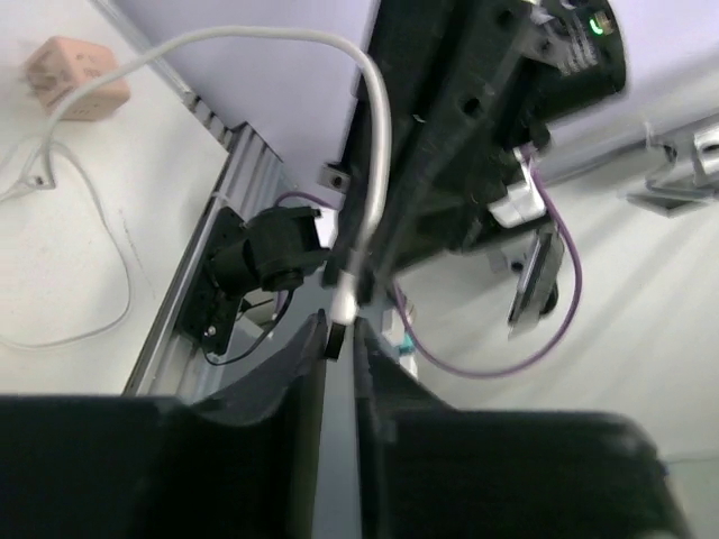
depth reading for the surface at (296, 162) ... 76.8cm
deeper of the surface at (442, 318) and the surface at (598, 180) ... the surface at (442, 318)
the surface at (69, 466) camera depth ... 3.1cm
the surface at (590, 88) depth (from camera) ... 22.7cm
